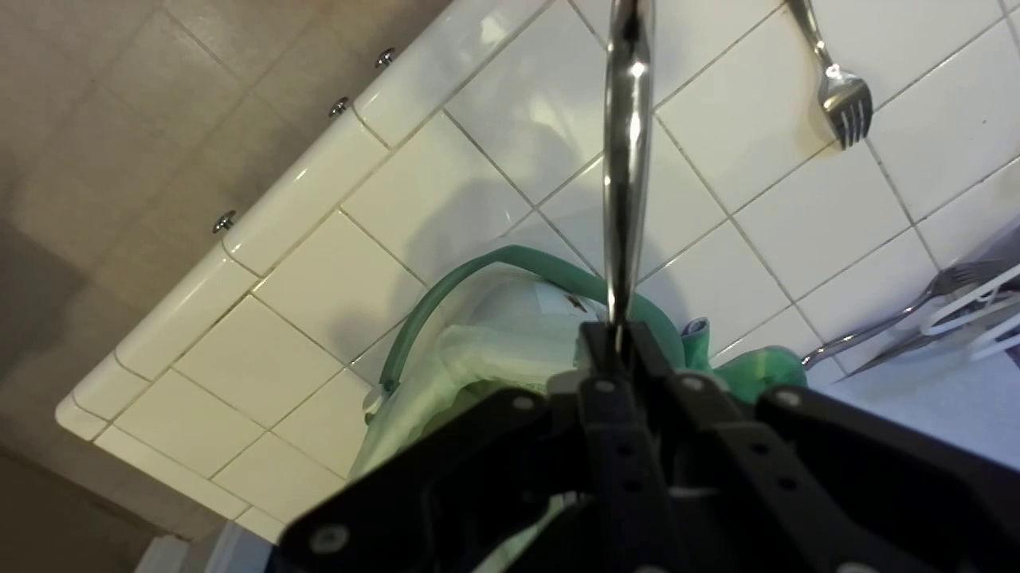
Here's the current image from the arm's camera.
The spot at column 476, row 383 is 22 cm above the work surface.
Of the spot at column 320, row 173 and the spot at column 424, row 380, the spot at column 320, row 173 is lower.
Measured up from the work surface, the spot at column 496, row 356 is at 22 cm.
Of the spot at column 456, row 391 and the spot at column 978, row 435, the spot at column 456, row 391 is higher.
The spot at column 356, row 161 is 0 cm above the work surface.
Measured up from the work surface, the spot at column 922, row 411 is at 6 cm.
